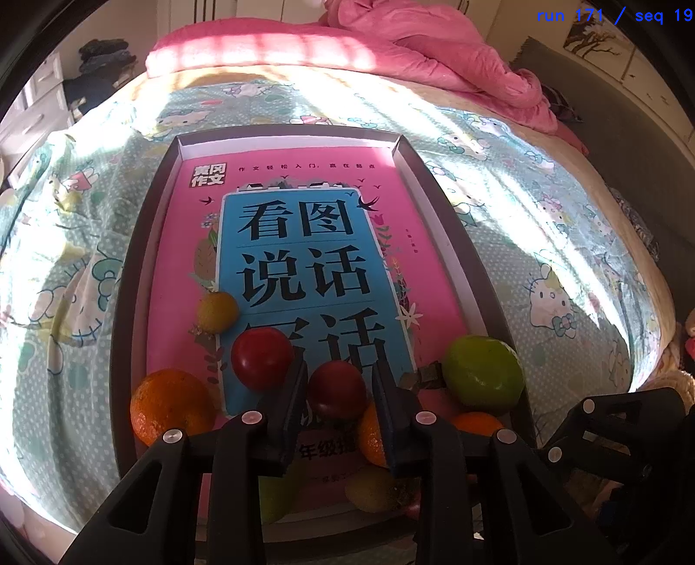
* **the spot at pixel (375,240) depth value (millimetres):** 193
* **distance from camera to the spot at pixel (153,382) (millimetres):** 90
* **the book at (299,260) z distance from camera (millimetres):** 172
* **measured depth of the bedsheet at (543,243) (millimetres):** 260
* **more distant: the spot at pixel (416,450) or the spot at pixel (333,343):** spot at pixel (333,343)
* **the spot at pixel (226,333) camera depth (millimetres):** 141
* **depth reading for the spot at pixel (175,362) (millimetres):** 127
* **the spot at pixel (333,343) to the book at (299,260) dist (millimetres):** 59
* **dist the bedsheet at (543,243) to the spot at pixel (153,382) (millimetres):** 386
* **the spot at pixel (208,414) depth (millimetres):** 100
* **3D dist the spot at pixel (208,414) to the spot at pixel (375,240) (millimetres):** 157
